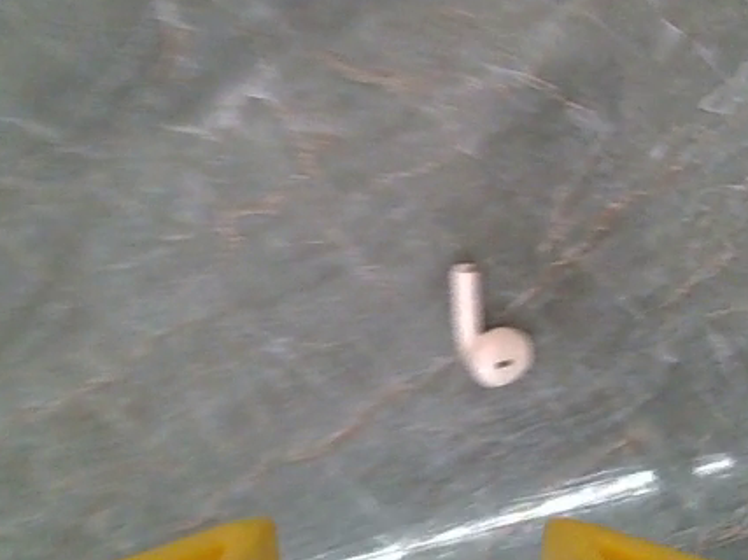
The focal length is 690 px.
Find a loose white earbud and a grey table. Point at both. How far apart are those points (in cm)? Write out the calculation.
Loose white earbud: pixel (486, 338), depth ≈ 18.1 cm
Grey table: pixel (104, 142), depth ≈ 19.5 cm
Gap across the image ≈ 12.1 cm
Depth gap = 19.5 − 18.1 = 1.4 cm
Distance = √(gap across the image² + depth gap²) = √(12.1² + 1.4²) = 12.2 cm
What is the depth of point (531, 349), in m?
0.18
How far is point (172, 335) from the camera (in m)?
0.21
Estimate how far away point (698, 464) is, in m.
0.18
